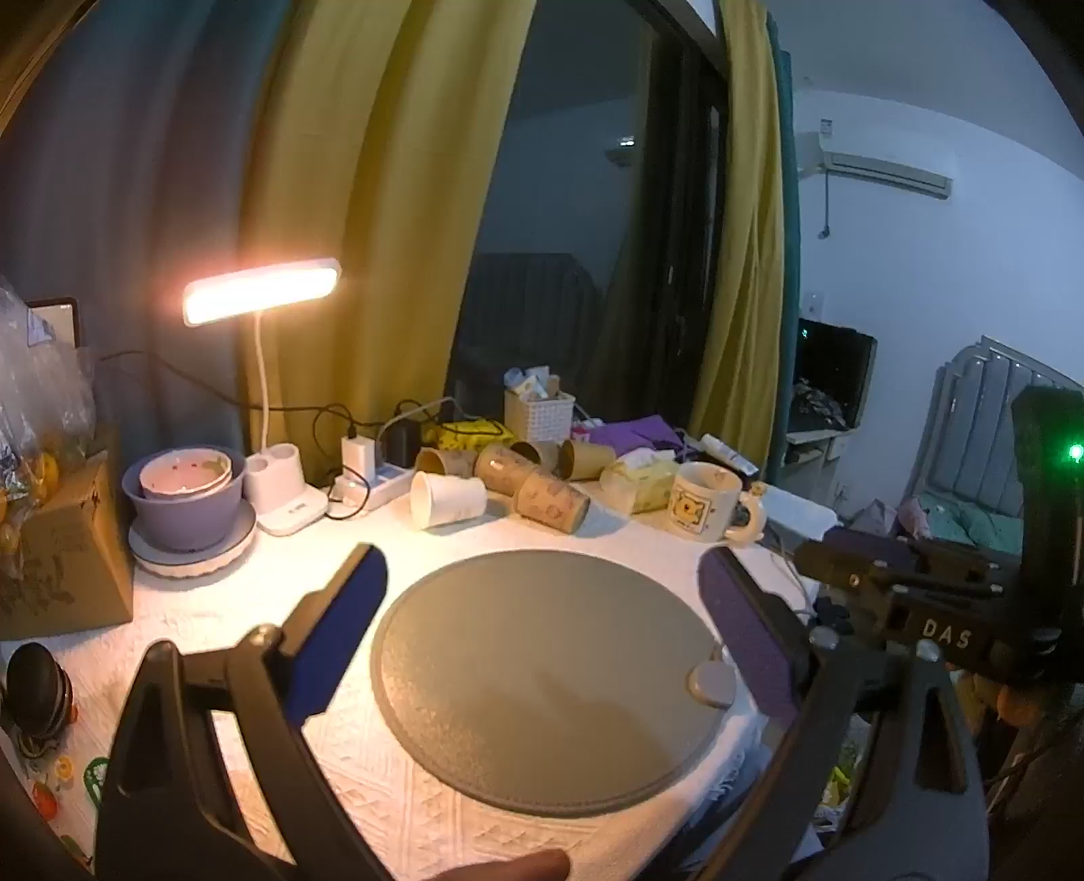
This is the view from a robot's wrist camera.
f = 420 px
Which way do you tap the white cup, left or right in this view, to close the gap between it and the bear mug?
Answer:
right
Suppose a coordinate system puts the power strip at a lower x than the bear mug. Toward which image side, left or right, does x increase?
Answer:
right
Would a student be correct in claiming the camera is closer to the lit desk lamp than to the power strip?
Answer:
yes
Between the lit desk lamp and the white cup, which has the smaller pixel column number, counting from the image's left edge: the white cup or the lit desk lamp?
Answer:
the lit desk lamp
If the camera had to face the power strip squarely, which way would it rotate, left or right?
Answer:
left
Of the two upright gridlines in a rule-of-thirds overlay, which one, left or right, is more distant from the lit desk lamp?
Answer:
right
